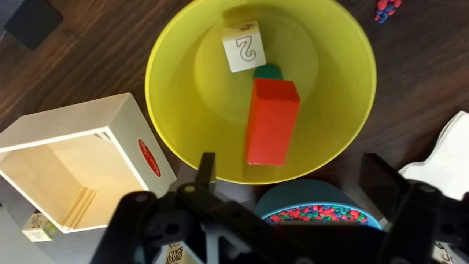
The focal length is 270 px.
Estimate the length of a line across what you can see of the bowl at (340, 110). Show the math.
True size ≈ 17.2 cm
Edge pixels: (145, 92), (375, 92)
Size in pixels = 375 - 145 = 230 px
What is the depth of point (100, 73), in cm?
26.5
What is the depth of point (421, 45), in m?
0.25
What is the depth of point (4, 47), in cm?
24.9
